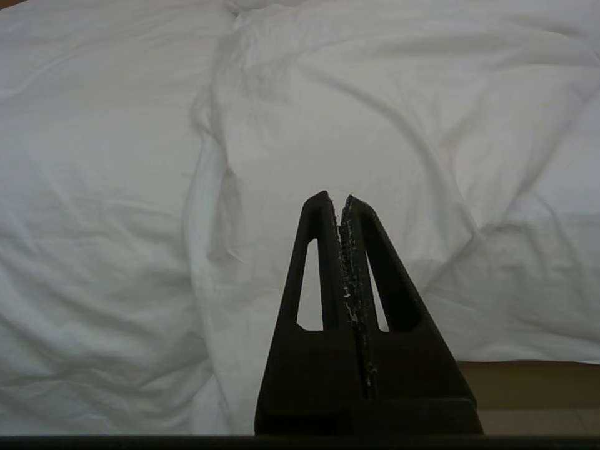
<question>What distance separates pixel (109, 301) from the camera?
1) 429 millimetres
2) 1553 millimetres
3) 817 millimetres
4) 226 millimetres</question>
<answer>1</answer>
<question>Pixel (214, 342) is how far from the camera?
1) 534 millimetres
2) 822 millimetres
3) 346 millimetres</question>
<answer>3</answer>
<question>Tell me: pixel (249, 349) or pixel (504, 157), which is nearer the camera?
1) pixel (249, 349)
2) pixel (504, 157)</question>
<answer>1</answer>
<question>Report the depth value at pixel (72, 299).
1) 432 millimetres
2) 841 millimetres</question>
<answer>1</answer>
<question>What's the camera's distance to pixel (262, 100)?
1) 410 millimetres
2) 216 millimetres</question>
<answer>1</answer>
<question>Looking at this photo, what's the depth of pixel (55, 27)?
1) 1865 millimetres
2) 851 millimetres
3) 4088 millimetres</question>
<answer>2</answer>
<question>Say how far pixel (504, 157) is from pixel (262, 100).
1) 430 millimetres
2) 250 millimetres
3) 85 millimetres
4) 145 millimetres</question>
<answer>2</answer>
